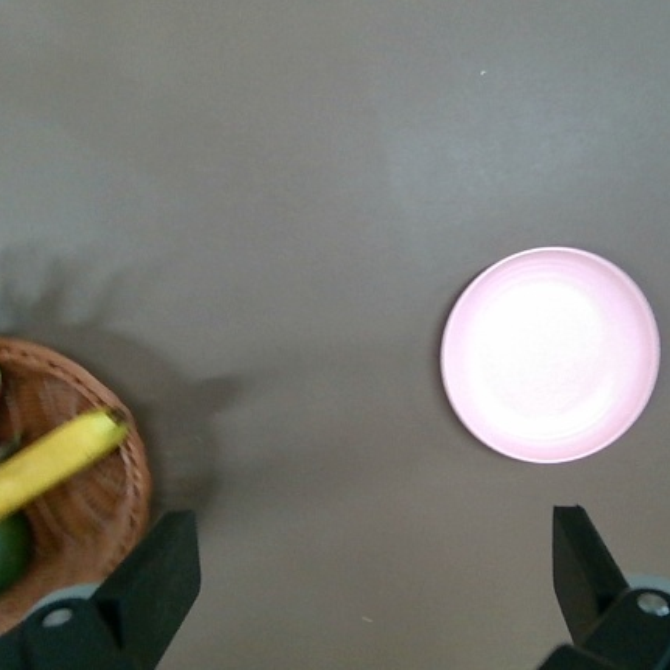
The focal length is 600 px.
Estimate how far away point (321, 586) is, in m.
0.570
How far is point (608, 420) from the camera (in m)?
0.555
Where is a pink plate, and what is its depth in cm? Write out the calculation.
Location: (552, 344)
Edges: (442, 355), (658, 355)
Apparent size = 658 − 442 = 216 px
Real size ≈ 19.7 cm
Distance = focal length × real size ÷ apparent size = 600 × 19.7 ÷ 216 = 54.7 cm
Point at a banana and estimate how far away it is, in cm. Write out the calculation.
Location: (78, 443)
Edges: (3, 463), (27, 503)
Apparent size = √((27 − 3)² + (503 − 463)²) = 47 px
Real size ≈ 3.7 cm
Distance = focal length × real size ÷ apparent size = 600 × 3.7 ÷ 47 = 47.2 cm
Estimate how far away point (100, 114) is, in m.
0.526
